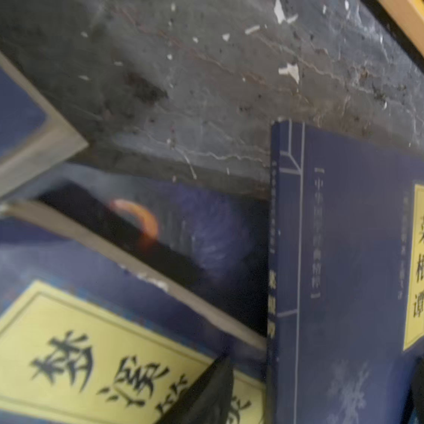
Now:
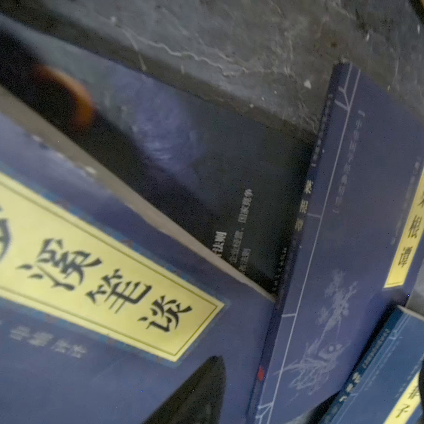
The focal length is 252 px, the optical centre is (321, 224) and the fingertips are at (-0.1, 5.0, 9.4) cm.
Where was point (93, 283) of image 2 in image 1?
[162, 394]
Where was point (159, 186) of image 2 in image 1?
[218, 287]
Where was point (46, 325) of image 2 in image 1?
out of view
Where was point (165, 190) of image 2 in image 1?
[224, 289]
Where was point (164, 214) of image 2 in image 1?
[222, 311]
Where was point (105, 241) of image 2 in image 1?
[173, 348]
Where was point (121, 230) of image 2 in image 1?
[187, 335]
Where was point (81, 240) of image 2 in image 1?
[152, 352]
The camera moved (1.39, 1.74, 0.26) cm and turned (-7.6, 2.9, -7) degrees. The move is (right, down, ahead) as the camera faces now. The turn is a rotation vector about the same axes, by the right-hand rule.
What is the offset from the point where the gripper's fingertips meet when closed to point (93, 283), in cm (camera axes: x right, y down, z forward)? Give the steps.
In image 1: (162, 394)
Lens distortion: small, but non-square pixels can throw off triangulation
Depth ≈ 8.5 cm
Right of the camera = (x - centre x) · depth / focal length = (93 - 321) · 8.5 / 252 = -7.7 cm
Down from the camera = (y - centre y) · depth / focal length = (283 - 224) · 8.5 / 252 = 2.0 cm
Offset = (right, down, depth) - fingertips = (-7.7, 2.0, 8.5) - (-0.1, 5.0, 9.4) = (-7.6, -3.0, -0.9) cm
Between the fingers? no
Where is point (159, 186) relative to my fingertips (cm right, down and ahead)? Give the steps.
In image 1: (218, 287)
Lens distortion: small, but non-square pixels can throw off triangulation
Depth ≈ 9.9 cm
Right of the camera = (x - centre x) · depth / focal length = (159 - 321) · 9.9 / 252 = -6.4 cm
Down from the camera = (y - centre y) · depth / focal length = (186 - 224) · 9.9 / 252 = -1.5 cm
Offset = (right, down, depth) - fingertips = (-6.4, -1.5, 9.9) - (-0.1, 5.0, 9.4) = (-6.3, -6.5, 0.5) cm
Between the fingers? no
